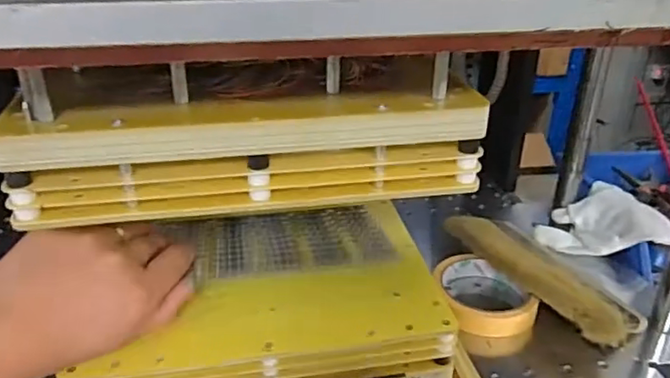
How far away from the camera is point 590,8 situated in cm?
25.6

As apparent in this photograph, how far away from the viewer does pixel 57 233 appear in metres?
0.32

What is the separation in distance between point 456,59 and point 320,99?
0.45 meters

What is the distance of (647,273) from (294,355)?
395 millimetres

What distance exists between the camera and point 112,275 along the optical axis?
31.9 centimetres

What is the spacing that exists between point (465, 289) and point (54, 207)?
1.300 ft

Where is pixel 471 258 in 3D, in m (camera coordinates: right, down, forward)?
(0.132, 0.067, 0.561)

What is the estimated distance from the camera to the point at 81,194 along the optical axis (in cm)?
29.3

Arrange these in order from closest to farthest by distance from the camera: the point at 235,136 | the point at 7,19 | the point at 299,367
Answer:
the point at 7,19
the point at 235,136
the point at 299,367

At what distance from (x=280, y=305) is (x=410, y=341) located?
89 millimetres

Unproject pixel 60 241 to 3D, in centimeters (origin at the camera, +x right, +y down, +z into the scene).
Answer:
(-14.9, 2.8, 31.6)

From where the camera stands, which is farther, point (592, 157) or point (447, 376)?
point (592, 157)

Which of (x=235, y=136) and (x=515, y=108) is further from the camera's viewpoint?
(x=515, y=108)

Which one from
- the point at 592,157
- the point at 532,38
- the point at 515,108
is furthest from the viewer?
the point at 592,157

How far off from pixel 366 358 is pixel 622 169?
52.6 centimetres

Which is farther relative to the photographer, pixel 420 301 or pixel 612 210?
pixel 612 210

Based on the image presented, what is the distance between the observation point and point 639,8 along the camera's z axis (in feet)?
0.85

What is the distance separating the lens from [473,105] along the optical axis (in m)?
0.31

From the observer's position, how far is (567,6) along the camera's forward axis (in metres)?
0.26

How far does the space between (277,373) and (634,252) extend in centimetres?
40.8

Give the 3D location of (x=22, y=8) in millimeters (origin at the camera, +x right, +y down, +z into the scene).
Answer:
(-117, -67, 219)

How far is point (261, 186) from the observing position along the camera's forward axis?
1.002 ft

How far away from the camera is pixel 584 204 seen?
0.64 m
